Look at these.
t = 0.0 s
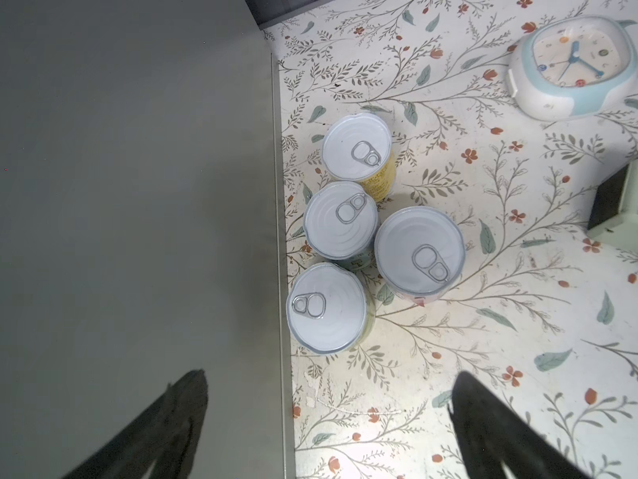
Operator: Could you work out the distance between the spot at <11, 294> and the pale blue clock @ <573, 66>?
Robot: Measured point to point, the spot at <11, 294> and the pale blue clock @ <573, 66> are 43.8 cm apart.
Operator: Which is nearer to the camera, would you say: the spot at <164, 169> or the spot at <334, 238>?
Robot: Looking at the spot at <164, 169> and the spot at <334, 238>, what sits nearer the lens is the spot at <164, 169>.
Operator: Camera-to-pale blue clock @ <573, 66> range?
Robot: The pale blue clock @ <573, 66> has a depth from the camera of 25.6 cm.
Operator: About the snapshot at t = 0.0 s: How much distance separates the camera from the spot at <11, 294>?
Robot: Seen from the camera, the spot at <11, 294> lies at a depth of 10.1 cm.
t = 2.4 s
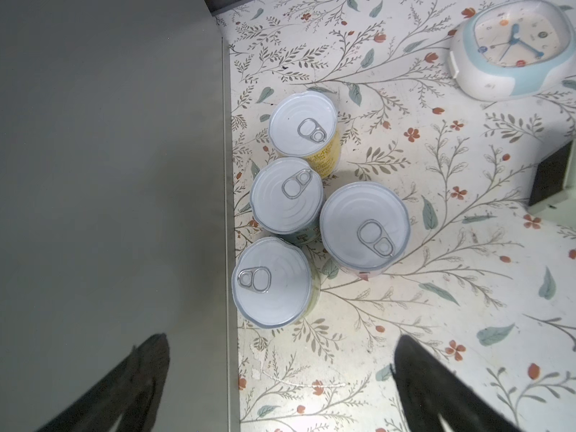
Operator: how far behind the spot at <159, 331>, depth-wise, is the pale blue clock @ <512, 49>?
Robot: With the spot at <159, 331> set to zero depth, the pale blue clock @ <512, 49> sits at 8.0 cm.
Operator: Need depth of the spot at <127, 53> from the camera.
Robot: From where the picture was taken, the spot at <127, 53> is about 17.9 cm away.
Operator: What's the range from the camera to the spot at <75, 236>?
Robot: In this image, the depth of the spot at <75, 236> is roughly 12.5 cm.
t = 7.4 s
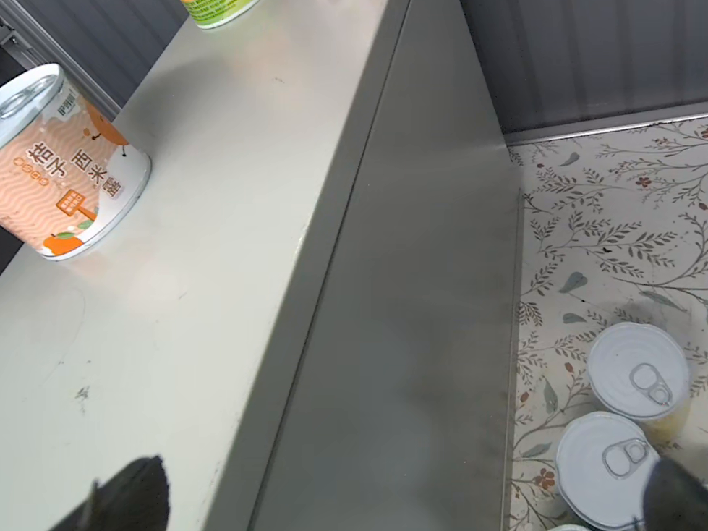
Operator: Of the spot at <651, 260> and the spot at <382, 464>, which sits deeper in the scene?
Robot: Of the spot at <651, 260> and the spot at <382, 464>, the one sitting further away is the spot at <651, 260>.
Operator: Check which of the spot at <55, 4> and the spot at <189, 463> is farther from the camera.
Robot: Of the spot at <55, 4> and the spot at <189, 463>, the one sitting further away is the spot at <55, 4>.
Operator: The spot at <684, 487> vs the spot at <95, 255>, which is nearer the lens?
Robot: Of the spot at <684, 487> and the spot at <95, 255>, nearest the camera position is the spot at <684, 487>.
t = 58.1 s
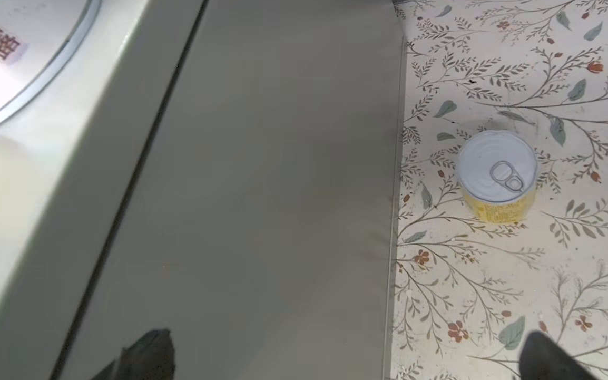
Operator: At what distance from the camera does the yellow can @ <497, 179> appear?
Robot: The camera sees the yellow can @ <497, 179> at a depth of 32.3 cm.
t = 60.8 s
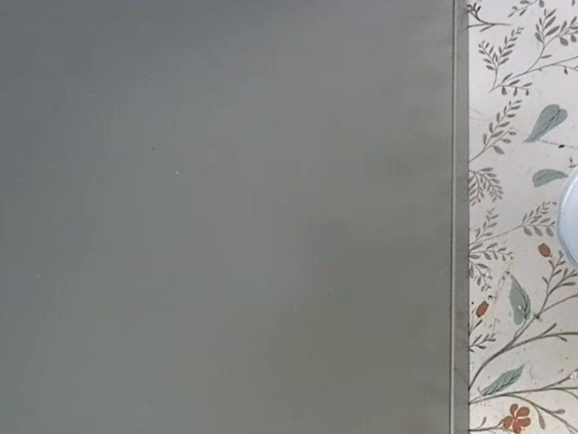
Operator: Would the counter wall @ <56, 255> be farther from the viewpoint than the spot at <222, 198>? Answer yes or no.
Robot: No
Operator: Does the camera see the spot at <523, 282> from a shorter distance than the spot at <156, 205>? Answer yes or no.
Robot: No
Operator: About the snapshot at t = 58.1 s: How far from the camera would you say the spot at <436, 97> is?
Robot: The distance from the camera to the spot at <436, 97> is 45.3 cm.
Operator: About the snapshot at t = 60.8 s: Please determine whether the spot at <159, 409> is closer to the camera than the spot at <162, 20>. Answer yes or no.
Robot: Yes
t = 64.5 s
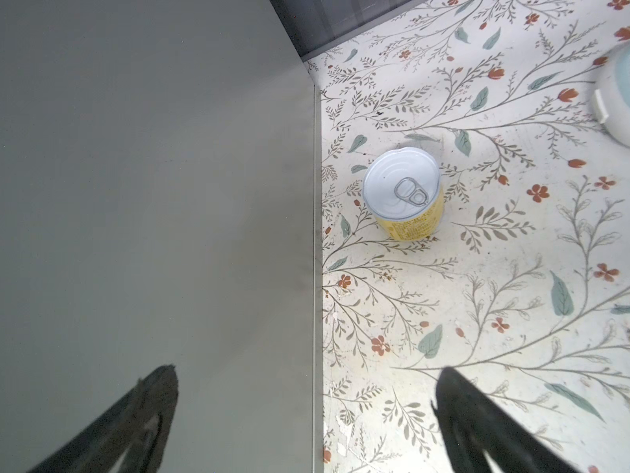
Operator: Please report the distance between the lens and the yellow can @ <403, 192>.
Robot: The yellow can @ <403, 192> has a depth from the camera of 26.0 cm.
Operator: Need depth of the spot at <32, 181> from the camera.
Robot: The z-distance from the camera to the spot at <32, 181> is 10.0 cm.
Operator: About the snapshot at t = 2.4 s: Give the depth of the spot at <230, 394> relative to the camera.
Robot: The camera sees the spot at <230, 394> at a depth of 24.7 cm.
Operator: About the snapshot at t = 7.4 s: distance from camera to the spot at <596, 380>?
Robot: The camera is separated from the spot at <596, 380> by 38.9 cm.
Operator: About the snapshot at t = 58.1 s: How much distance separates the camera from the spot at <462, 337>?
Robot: The depth at the spot at <462, 337> is 34.7 cm.
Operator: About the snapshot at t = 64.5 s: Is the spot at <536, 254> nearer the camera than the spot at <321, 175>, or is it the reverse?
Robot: Of the spot at <536, 254> and the spot at <321, 175>, the one in front from the camera's view is the spot at <536, 254>.
